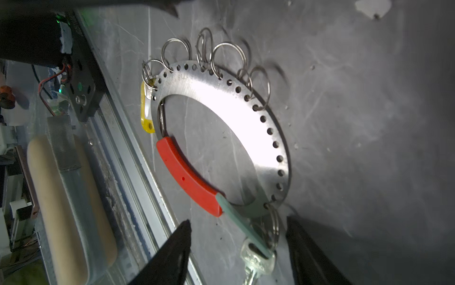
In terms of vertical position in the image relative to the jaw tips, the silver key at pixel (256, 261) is further down.
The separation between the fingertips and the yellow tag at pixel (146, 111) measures 0.128 m.
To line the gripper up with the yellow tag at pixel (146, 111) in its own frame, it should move 0.086 m to the left and 0.040 m up.
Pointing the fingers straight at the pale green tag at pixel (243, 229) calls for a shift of 0.004 m to the right and 0.007 m down.
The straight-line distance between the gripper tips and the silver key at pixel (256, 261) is 0.036 m.
